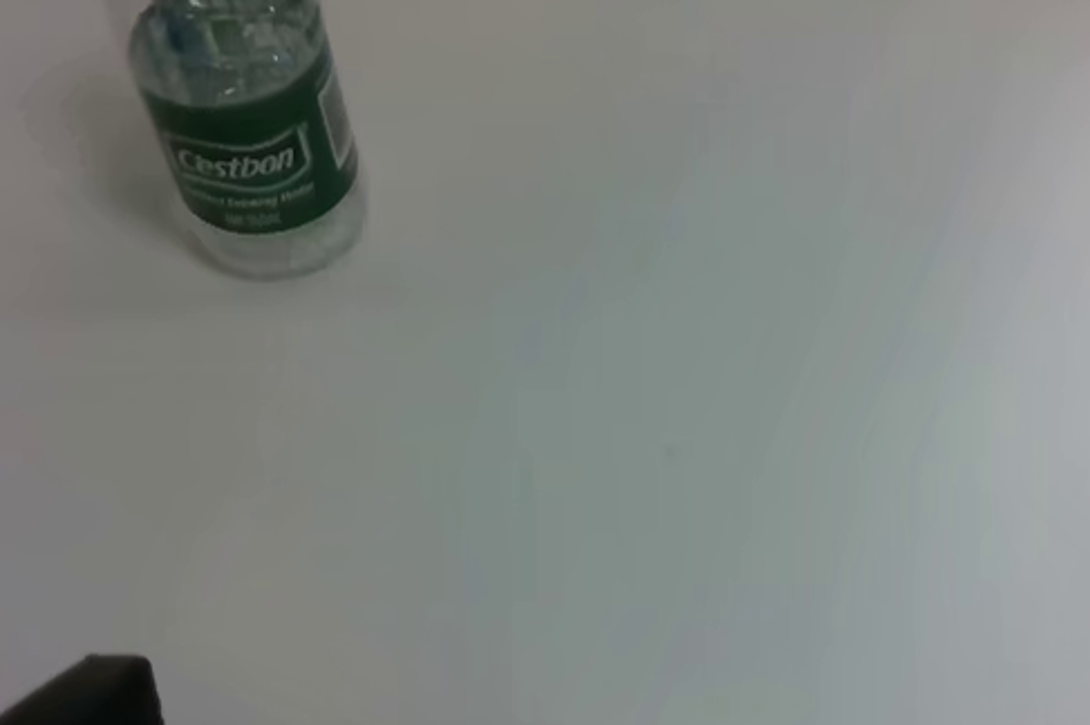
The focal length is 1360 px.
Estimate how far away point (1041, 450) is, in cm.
43.1
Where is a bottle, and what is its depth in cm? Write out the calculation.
Position in the image: (215, 12)
Opposite edges: (143, 100), (328, 41)
Span in the image = sqrt((328 - 143)^2 + (100 - 41)^2) = 194 px
Real span ≈ 5.4 cm
Distance from the camera = focal length * real span / span in the image = 1360 * 5.4 / 194 = 37.9 cm
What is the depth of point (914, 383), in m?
0.442
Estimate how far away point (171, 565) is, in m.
0.371
